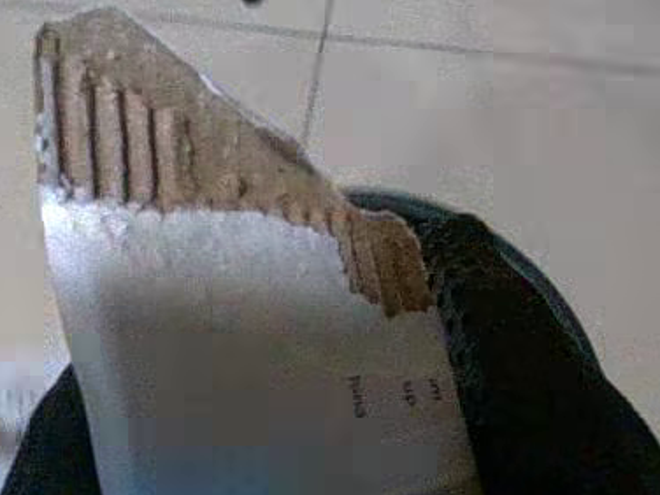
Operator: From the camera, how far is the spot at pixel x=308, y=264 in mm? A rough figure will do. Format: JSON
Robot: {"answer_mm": 66}
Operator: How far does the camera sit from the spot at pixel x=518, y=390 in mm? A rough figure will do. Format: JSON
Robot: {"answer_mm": 65}
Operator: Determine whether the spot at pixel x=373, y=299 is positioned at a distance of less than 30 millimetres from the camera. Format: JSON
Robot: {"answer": false}
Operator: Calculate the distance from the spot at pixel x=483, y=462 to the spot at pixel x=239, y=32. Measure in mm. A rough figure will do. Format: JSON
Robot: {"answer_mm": 689}
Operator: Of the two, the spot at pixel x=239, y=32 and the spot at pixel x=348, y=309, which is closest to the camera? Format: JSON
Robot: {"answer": "spot at pixel x=348, y=309"}
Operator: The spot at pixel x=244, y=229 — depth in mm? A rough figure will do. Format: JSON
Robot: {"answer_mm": 64}
